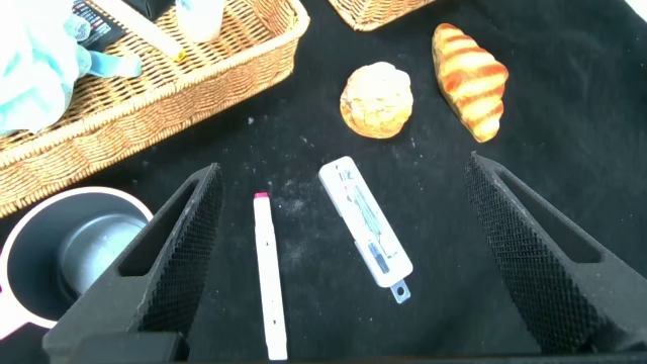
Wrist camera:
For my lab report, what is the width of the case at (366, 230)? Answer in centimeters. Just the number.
3.8
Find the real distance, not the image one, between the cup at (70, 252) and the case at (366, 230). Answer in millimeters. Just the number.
240
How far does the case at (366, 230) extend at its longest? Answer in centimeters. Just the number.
14.6
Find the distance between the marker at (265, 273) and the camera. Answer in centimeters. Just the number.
26.7
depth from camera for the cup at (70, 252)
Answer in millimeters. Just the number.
245
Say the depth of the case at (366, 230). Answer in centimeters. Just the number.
30.2
